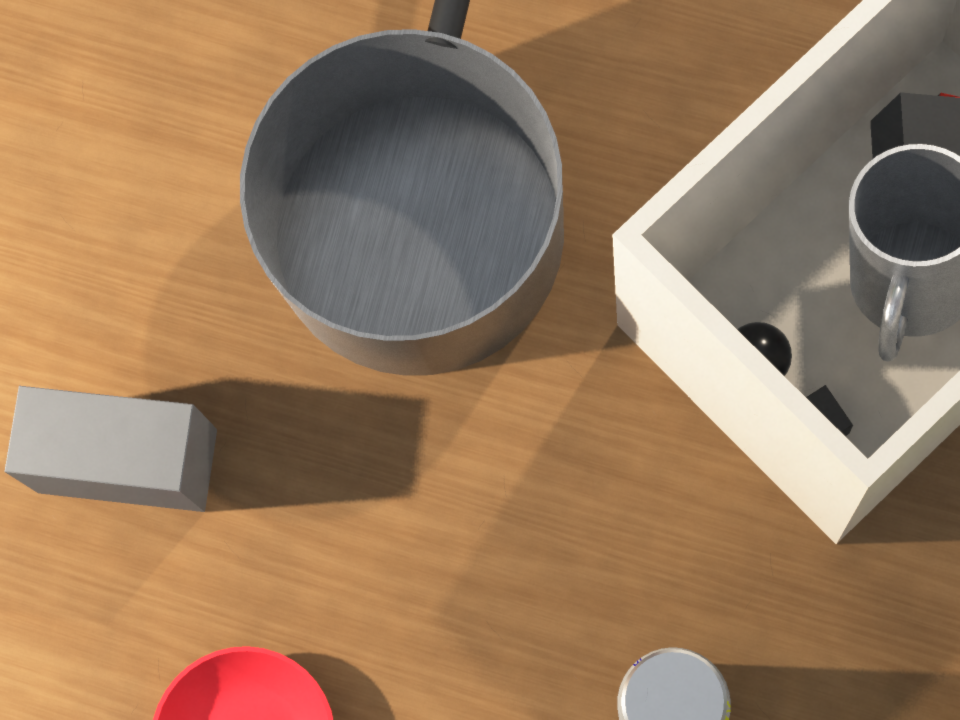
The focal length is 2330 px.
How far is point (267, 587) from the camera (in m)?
1.50
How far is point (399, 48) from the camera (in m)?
1.48
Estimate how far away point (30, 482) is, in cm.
147.8
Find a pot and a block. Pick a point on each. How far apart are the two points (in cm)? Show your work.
Pot: at (407, 198), depth ~ 154.8 cm
Block: at (111, 448), depth ~ 144.3 cm
Gap across the image ~ 24.2 cm
Depth gap = 154.8 - 144.3 = 10.5 cm
Straight-line distance = sqrt(gap across the image**2 + depth gap**2) = sqrt(24.2**2 + 10.5**2) = 26.4 cm
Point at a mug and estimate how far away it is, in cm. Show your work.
Pixel: (908, 227)
Opposite edges: (904, 145), (904, 335)
Span in the image = 335 - 145 = 190 px
Actual span ~ 11.5 cm
Depth = focal length * actual span / span in the image = 2330 * 11.5 / 190 = 141.0 cm
